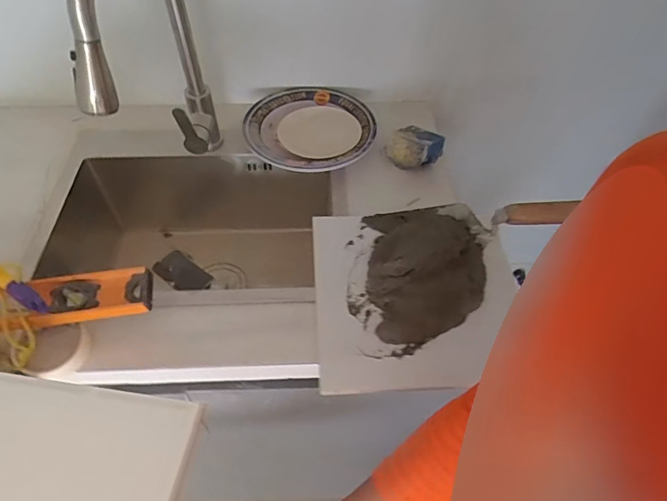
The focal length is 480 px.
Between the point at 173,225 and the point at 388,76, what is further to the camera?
the point at 388,76

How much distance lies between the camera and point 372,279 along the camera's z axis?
0.684m

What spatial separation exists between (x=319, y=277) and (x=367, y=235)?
117mm

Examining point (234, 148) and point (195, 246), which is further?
point (195, 246)

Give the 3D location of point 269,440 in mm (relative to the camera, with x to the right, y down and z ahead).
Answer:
(-120, 355, 889)

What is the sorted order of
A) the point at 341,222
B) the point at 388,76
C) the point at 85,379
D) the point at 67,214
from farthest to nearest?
1. the point at 388,76
2. the point at 67,214
3. the point at 341,222
4. the point at 85,379

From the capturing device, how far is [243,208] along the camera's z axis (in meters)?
1.018

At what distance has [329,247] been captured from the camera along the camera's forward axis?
0.745 meters

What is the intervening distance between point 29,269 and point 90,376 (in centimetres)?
23.2

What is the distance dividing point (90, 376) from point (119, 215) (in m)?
0.467

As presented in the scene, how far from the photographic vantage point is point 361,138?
2.976 feet

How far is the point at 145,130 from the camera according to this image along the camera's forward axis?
942mm

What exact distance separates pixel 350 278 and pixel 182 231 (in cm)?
50.1

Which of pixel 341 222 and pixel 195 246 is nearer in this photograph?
pixel 341 222

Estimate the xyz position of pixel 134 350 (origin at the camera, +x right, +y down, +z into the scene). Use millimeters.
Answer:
(-266, 134, 634)

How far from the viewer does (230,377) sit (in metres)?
0.660

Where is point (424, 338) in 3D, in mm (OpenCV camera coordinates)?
(124, 120, 646)

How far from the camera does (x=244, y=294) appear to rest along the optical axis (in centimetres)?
69.8

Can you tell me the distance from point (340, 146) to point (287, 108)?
6.23 inches

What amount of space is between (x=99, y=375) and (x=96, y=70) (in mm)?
382

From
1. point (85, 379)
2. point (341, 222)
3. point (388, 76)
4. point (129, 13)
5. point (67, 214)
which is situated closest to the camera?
point (85, 379)

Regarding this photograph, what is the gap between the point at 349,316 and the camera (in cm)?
66.9

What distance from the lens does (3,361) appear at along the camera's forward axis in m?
0.602
